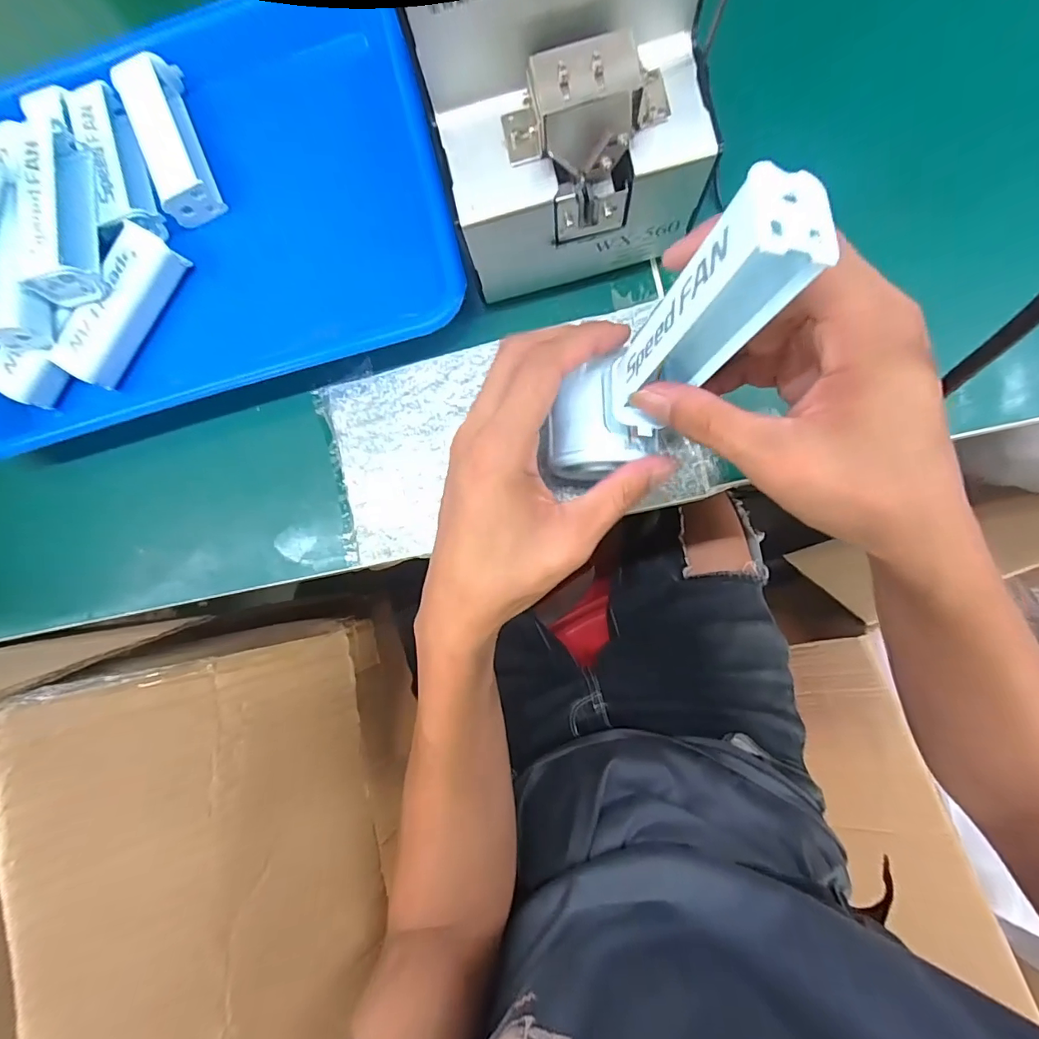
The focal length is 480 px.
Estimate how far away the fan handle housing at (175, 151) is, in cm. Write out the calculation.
Opposite edges: (136, 54), (205, 224)
True size ~ 12.0 cm
Size in the image = sqrt((205 - 136)**2 + (224 - 54)**2) = 183 px
Depth = focal length * true size / size in the image = 480 * 12.0 / 183 = 31.5 cm
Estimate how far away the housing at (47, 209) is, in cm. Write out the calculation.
Opposite edges: (45, 120), (66, 308)
True size ~ 11.3 cm
Size in the image = sqrt((66 - 45)**2 + (308 - 120)**2) = 189 px
Depth = focal length * true size / size in the image = 480 * 11.3 / 189 = 28.7 cm
